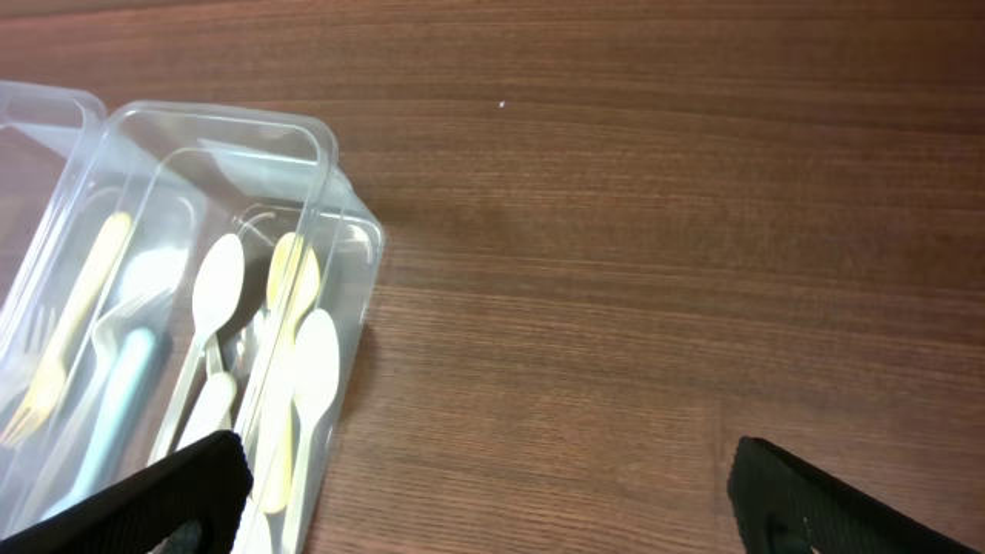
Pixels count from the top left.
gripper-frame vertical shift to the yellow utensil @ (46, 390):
0.127 metres down.
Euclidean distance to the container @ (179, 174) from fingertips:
0.283 metres.
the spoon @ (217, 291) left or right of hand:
Left.
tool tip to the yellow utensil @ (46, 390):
0.361 metres.
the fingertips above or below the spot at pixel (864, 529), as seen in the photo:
Above.
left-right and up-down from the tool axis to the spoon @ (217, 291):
0.167 metres left, then 0.064 metres down.
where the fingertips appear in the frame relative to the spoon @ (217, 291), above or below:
Below.
